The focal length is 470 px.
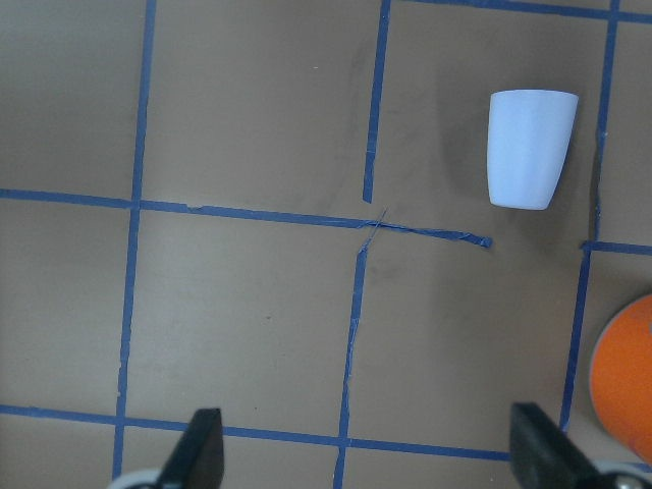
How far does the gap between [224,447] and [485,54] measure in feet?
1.656

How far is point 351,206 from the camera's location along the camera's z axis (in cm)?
50.0

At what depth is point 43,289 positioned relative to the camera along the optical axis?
1.671ft

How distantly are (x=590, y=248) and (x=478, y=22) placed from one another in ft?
0.865

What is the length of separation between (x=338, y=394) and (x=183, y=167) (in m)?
0.295

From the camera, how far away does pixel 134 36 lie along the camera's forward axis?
1.603ft

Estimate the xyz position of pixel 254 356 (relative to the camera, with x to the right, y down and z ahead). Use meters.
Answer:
(-0.079, 0.119, 0.513)

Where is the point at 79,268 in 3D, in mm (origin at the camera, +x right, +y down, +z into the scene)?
(-266, 24, 507)

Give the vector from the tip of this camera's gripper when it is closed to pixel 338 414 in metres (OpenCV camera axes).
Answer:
(0.000, 0.126, 0.357)

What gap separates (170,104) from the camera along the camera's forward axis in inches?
19.44

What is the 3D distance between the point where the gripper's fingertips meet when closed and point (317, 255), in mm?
348

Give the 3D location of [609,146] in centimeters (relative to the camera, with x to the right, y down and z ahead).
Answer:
(29.6, -10.5, 49.5)

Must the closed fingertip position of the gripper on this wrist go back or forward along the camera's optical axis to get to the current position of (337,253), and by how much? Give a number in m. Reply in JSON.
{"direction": "forward", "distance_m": 0.344}

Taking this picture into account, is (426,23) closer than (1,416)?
Yes

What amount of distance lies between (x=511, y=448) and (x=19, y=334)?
53.9cm

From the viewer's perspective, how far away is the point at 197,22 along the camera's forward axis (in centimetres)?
48.7

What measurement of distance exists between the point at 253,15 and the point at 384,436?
1.537 feet

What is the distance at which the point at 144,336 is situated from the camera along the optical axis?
0.512 m

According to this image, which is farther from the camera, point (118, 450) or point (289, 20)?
point (118, 450)

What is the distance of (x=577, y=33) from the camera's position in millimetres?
486

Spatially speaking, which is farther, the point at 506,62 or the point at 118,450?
the point at 118,450

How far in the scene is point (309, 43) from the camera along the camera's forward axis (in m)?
0.488

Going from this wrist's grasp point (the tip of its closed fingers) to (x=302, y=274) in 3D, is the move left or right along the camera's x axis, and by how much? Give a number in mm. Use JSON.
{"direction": "left", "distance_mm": 39}

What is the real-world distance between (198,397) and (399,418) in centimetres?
22.2

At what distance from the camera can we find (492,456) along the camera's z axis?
1.704ft
